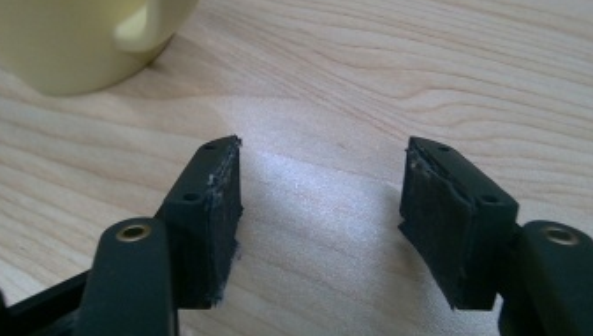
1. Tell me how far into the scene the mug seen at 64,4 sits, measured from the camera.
approximately 10 centimeters
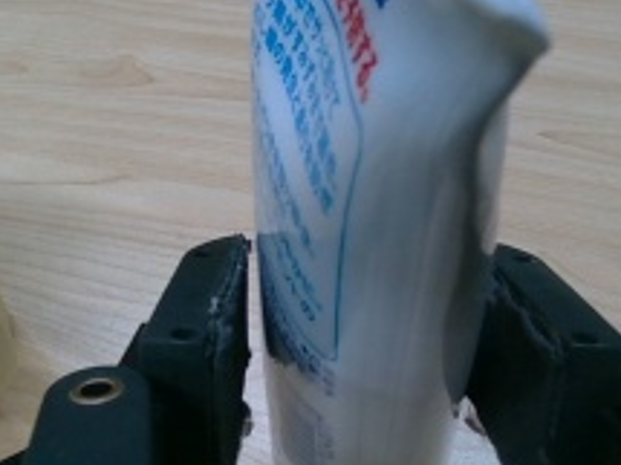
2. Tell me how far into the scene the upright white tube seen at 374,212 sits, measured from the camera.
approximately 7 centimeters
